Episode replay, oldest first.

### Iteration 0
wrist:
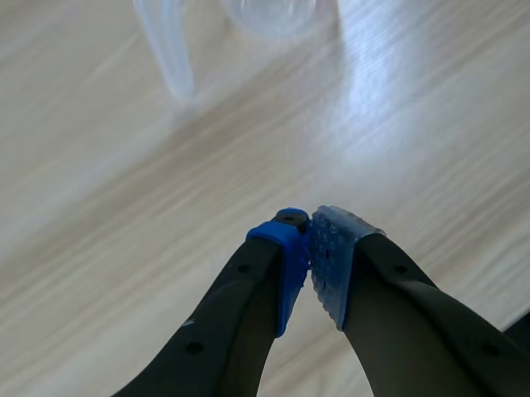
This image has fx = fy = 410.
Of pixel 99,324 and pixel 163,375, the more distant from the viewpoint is pixel 99,324.
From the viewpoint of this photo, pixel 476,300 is 0.20 m away.
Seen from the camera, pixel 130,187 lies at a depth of 0.26 m.
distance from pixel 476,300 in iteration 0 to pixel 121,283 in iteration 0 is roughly 0.20 m

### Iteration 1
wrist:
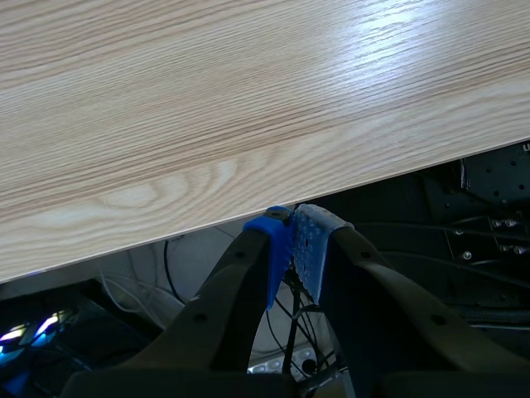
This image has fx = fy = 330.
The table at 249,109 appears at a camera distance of 0.20 m.
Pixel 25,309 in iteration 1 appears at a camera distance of 0.77 m.

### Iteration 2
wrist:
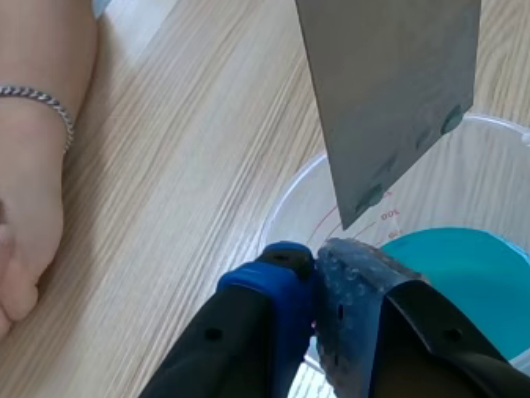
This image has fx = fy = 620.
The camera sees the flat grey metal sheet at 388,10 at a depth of 0.11 m.
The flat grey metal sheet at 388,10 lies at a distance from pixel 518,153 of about 0.10 m.
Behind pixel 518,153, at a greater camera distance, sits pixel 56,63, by 0.21 m.

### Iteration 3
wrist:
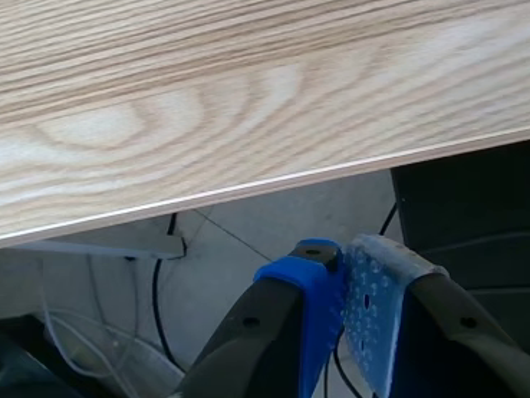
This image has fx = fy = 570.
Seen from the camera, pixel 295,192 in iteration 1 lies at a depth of 0.19 m.
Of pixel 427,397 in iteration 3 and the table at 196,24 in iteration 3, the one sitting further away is the table at 196,24 in iteration 3.
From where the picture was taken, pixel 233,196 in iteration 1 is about 0.19 m away.
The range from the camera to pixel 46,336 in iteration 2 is 0.31 m.
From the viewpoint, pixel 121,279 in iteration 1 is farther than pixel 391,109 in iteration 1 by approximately 0.76 m.
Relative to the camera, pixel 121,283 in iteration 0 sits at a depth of 0.24 m.
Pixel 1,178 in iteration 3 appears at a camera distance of 0.19 m.
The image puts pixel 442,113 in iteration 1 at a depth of 0.19 m.
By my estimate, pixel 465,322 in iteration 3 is 0.09 m from the camera.
